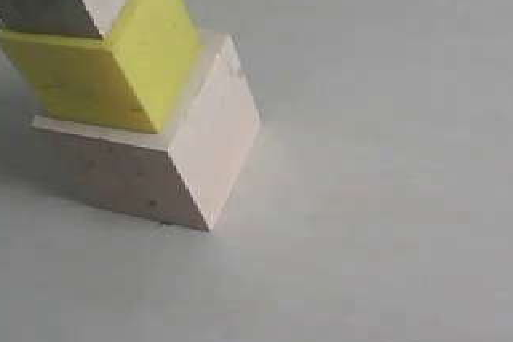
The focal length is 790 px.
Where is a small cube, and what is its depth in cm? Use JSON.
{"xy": [173, 176], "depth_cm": 40.5}
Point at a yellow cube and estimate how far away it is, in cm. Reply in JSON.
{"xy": [120, 80], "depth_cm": 35.7}
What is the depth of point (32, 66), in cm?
36.7
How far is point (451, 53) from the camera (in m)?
0.505
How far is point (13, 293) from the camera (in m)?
0.444
